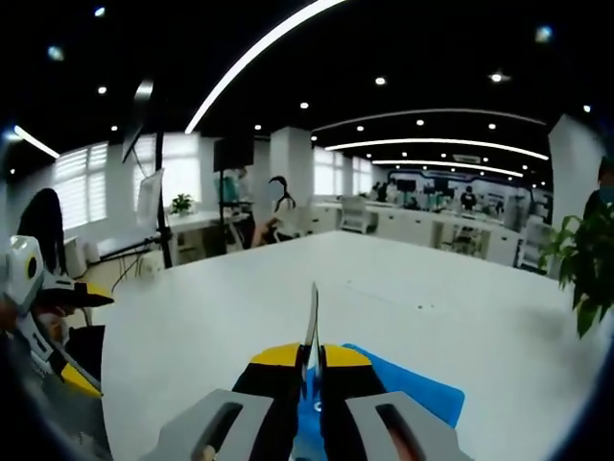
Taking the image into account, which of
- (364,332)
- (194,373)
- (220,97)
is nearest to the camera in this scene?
(194,373)

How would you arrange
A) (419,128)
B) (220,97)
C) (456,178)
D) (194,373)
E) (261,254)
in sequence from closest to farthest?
(194,373) < (261,254) < (220,97) < (419,128) < (456,178)

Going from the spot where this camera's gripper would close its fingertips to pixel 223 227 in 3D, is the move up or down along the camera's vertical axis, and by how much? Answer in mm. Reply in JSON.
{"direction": "up", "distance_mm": 257}

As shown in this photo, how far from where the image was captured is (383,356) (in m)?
0.263

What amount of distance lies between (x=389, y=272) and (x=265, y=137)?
196.90 inches

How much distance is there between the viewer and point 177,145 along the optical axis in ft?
10.981

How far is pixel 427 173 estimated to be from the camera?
14.829 feet

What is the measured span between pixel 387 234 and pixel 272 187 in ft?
5.266

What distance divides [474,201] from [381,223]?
309.2 centimetres

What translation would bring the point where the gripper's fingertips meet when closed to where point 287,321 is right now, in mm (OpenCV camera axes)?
(-45, 77, 237)

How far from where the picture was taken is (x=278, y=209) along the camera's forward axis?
2245mm

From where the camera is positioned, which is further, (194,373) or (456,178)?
(456,178)

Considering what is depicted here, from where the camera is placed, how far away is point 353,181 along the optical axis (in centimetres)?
550.6

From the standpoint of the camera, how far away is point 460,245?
3.396 meters

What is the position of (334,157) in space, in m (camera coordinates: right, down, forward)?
(0.724, -2.583, 5.406)

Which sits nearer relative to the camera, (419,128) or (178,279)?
(178,279)

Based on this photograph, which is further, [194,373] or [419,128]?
[419,128]

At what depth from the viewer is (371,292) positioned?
1.534ft

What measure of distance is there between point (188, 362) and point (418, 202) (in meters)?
5.434

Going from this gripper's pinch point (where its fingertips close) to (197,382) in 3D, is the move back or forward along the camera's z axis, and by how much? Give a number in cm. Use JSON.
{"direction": "forward", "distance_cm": 7.4}

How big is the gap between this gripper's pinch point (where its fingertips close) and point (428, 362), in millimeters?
238

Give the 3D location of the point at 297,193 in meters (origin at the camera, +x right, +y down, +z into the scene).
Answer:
(-0.246, -1.170, 4.343)

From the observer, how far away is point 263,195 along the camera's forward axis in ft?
15.672

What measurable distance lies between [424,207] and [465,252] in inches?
65.53

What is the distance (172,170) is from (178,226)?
272.5 centimetres

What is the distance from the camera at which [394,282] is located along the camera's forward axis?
51.4 cm

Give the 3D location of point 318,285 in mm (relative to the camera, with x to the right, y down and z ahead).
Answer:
(25, 98, 510)
